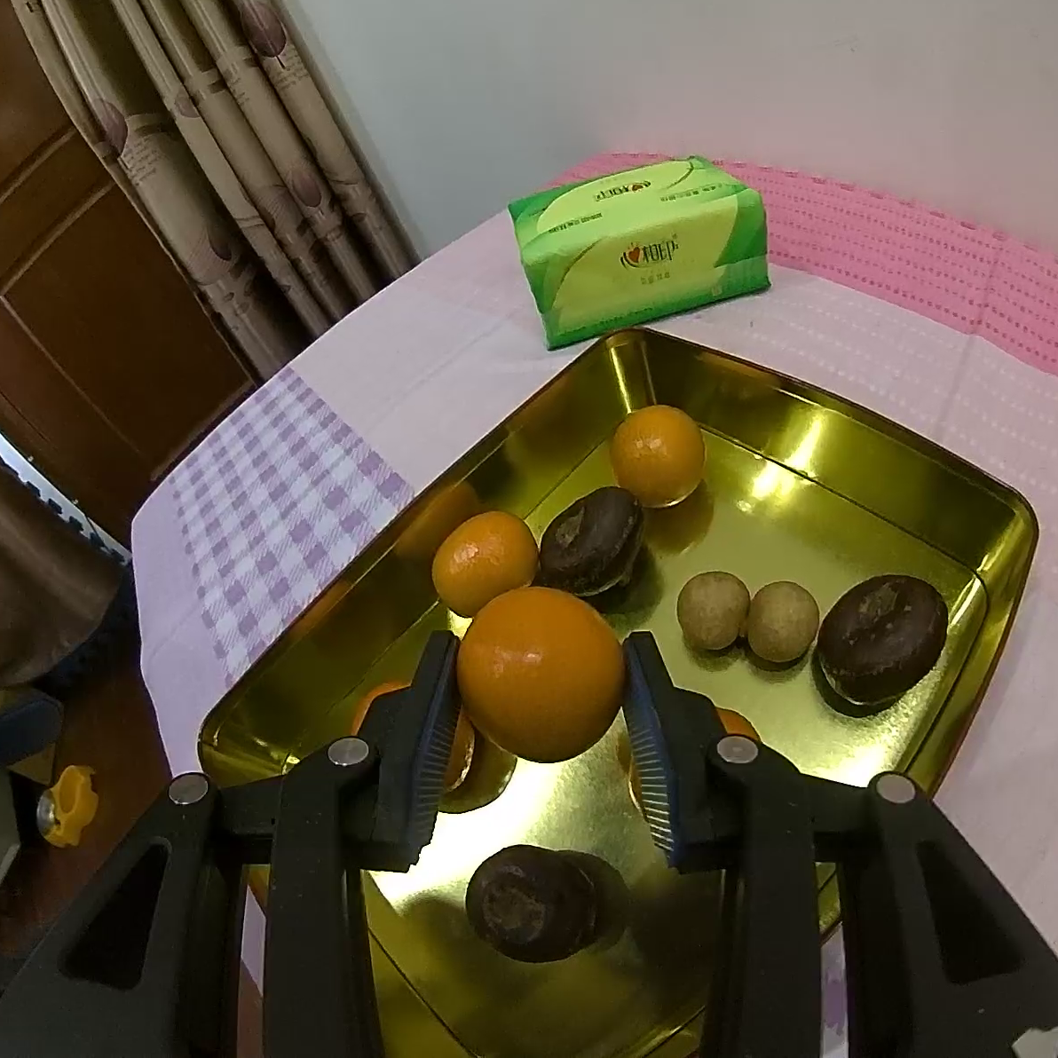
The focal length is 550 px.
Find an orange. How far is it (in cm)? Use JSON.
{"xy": [540, 659], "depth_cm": 9.9}
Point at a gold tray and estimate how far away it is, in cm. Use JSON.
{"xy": [820, 494], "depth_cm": 19.0}
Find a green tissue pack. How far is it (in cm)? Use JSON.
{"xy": [663, 238], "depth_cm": 24.7}
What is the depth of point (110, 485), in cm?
104.0
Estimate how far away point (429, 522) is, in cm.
19.3
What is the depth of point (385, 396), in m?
0.32
